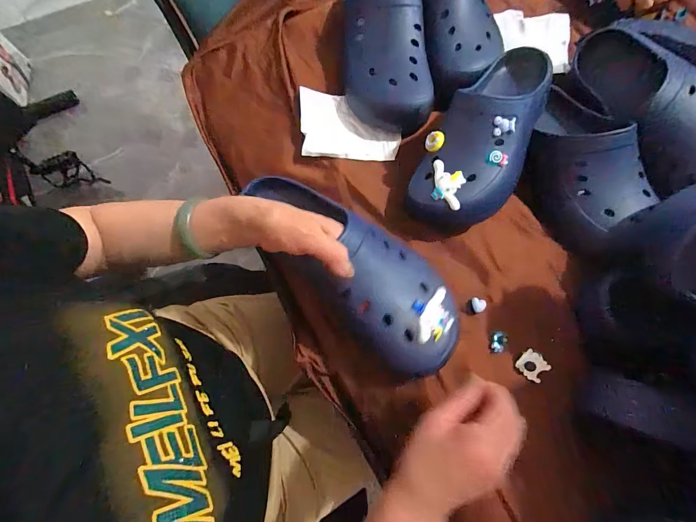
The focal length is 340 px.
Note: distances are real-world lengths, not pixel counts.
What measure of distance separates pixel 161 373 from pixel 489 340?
1.120 ft

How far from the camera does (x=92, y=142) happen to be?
3.998 feet

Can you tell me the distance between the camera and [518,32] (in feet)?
1.839

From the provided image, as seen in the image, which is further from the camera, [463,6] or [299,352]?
[463,6]

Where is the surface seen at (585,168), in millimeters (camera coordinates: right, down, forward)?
(284, -111, 413)

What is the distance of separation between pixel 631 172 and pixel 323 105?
39.8 cm

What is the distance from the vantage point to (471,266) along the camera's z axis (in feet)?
1.429

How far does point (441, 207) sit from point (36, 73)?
1.641 metres

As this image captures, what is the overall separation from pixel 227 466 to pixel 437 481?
0.173 m

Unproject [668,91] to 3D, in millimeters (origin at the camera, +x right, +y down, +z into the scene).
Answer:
(384, -204, 413)

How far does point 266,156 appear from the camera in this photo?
0.536m

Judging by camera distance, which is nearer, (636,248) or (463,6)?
(636,248)

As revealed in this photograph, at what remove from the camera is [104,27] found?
1.379 metres

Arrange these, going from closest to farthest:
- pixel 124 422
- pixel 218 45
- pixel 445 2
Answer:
pixel 124 422 → pixel 445 2 → pixel 218 45

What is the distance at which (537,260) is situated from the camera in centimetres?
43.1

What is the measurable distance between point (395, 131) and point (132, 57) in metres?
1.387

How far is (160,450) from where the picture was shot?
9.41 inches

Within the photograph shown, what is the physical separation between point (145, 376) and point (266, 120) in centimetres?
41.2

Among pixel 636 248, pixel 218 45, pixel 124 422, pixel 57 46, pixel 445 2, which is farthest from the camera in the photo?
pixel 57 46

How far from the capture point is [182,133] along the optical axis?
1231 mm

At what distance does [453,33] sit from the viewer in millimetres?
479

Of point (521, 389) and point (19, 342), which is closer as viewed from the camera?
point (19, 342)

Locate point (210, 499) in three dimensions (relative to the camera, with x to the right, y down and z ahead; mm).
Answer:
(-99, 172, 247)
